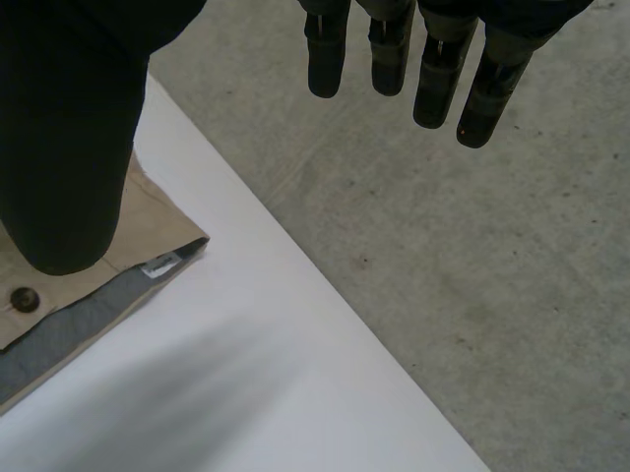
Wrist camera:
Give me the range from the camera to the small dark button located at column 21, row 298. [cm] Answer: 29.5
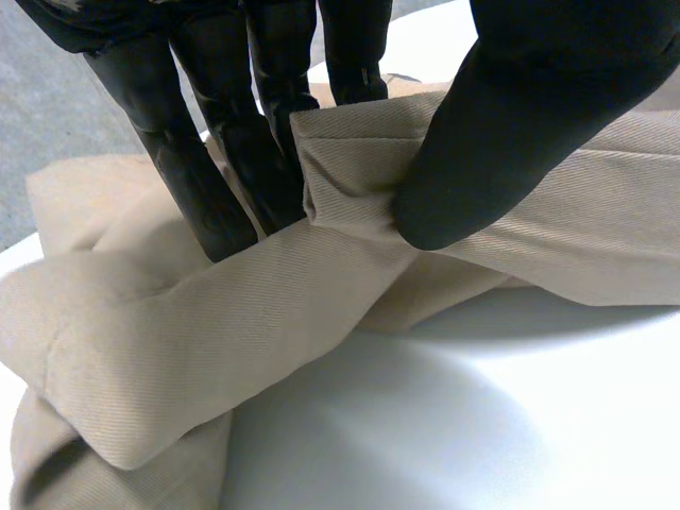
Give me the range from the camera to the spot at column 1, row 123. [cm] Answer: 52.3
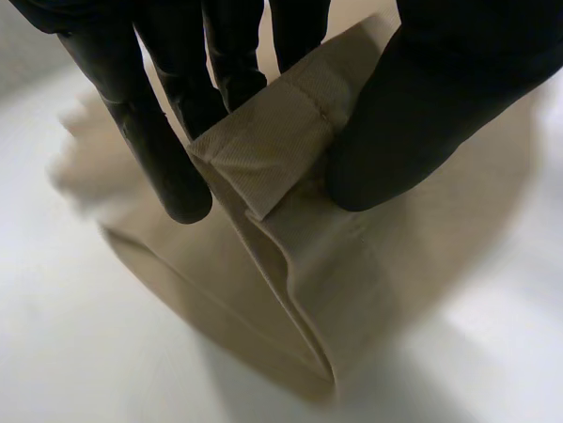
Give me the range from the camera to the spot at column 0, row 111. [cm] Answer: 59.2
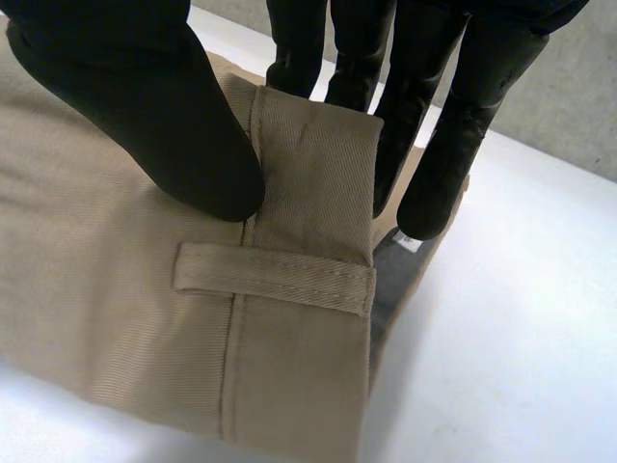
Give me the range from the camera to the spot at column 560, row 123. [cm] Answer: 55.0
